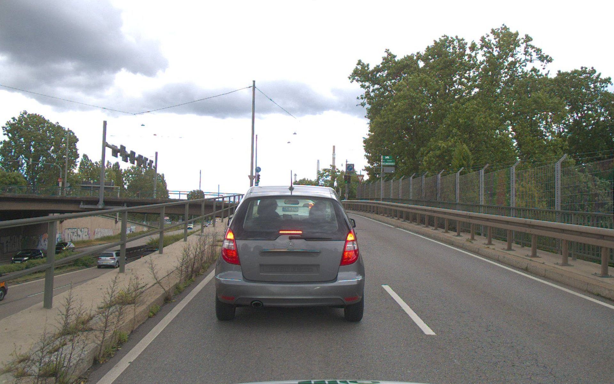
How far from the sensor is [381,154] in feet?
135

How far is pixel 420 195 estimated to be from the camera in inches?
999

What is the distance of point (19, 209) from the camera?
55.1 m

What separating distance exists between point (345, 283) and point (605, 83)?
62.6 meters

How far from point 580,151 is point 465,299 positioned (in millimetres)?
61229

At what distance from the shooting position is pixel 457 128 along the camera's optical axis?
32.9 metres

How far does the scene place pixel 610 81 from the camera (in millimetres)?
57476

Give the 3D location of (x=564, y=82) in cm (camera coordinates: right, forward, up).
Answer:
(2898, 5920, 1160)

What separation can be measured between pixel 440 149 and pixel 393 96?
428 inches

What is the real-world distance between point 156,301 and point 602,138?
57.6 meters

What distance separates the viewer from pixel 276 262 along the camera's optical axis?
225 inches

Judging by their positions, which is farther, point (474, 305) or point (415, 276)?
point (415, 276)

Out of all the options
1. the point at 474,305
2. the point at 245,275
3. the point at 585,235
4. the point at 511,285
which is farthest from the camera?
the point at 585,235

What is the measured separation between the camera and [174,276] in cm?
784

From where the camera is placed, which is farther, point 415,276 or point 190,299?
point 415,276

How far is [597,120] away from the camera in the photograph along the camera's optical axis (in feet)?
182

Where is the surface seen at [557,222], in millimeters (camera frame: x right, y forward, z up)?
(5741, 12066, -756)

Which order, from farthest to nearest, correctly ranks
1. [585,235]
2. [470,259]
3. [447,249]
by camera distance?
[447,249] > [470,259] > [585,235]

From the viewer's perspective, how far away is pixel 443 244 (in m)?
15.4

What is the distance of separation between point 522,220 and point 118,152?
54.6 meters

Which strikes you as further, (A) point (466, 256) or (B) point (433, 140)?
(B) point (433, 140)

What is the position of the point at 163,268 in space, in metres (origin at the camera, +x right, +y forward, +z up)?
(-2.57, 8.90, -1.30)

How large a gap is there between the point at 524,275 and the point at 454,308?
3472 millimetres
